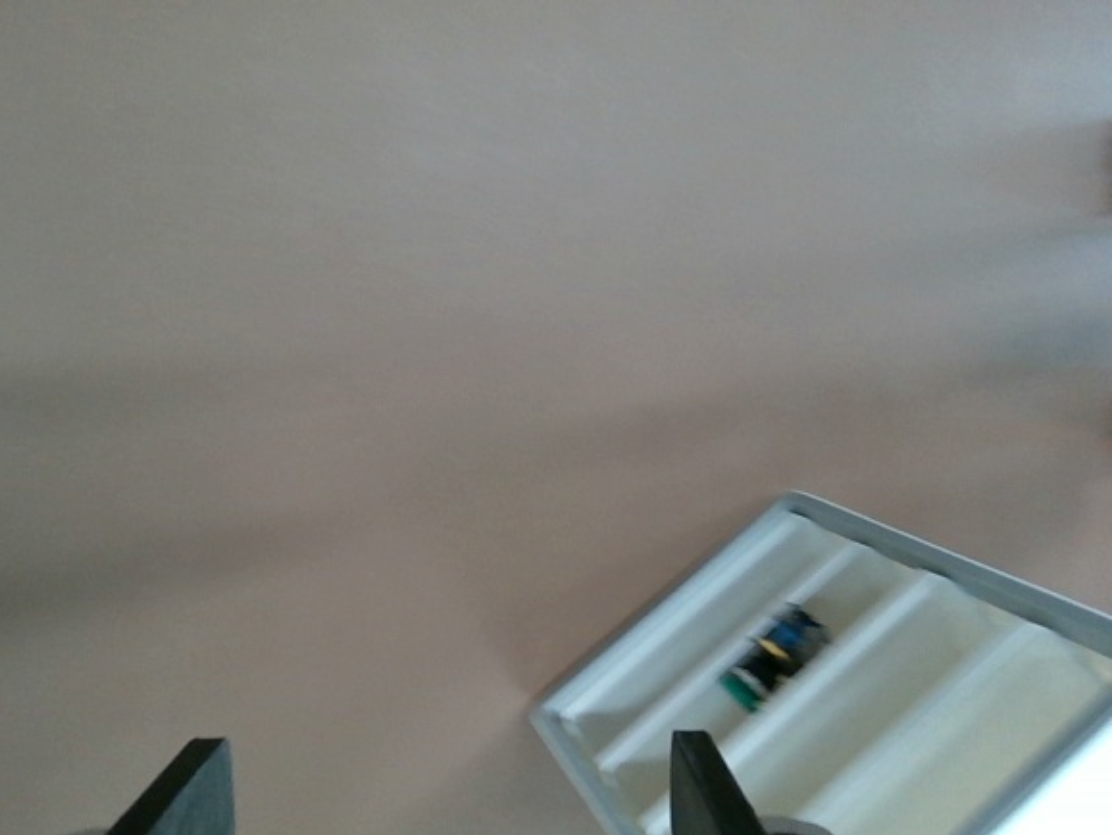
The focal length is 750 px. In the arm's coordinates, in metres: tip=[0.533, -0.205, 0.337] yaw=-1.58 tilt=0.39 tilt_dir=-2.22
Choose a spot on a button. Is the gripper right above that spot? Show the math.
Button: pixel (768, 657)
Going straight down, the gripper lands at: (315, 412)
Offset right in the image ~ 0.281 m
Offset up in the image ~ -0.177 m
Image right, in the arm's axes = (cos(yaw), sin(yaw)) = (cos(-1.58), sin(-1.58)) = (-0.009, -1.000)
Image up, in the arm's axes = (-sin(yaw), cos(yaw)) = (1.000, -0.009)
Move = offset right * image right + offset up * image up = 0.281 * (-0.009, -1.000) + (-0.177) * (1.000, -0.009) = (-0.180, -0.279) m
Target = tip + move = (0.533, -0.205) + (-0.180, -0.279) = (0.353, -0.484) m
Length of the move = sqrt((-0.180)**2 + (-0.279)**2) = 0.332 m
Lined up (within 0.02 m)? 0.332 >= 0.02, so no
